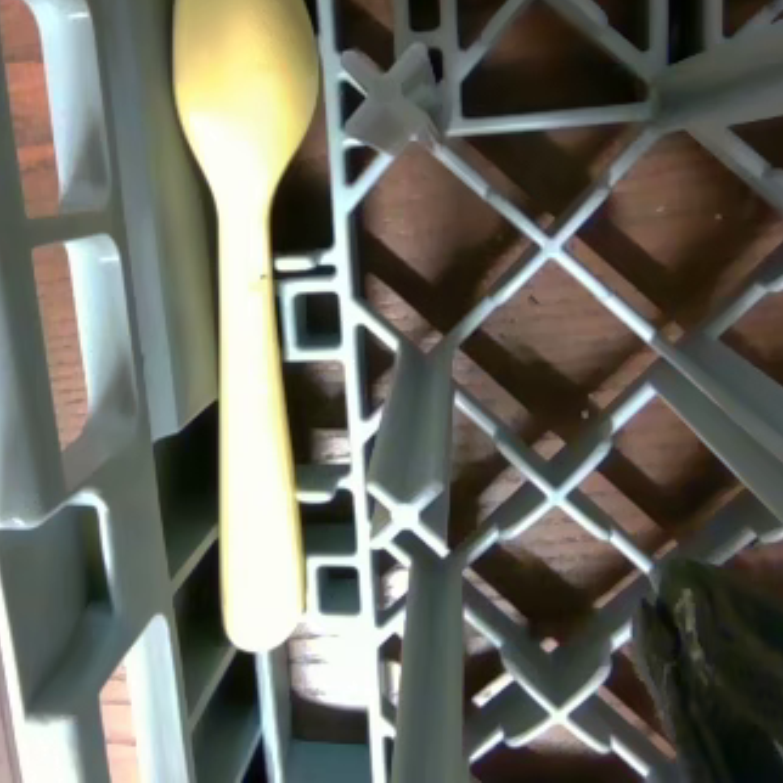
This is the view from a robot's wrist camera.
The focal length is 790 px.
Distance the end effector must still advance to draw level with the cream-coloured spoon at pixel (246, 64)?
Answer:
8.7 cm
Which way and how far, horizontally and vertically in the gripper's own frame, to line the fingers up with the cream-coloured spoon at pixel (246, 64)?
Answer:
0.7 cm to the left; 5.7 cm up
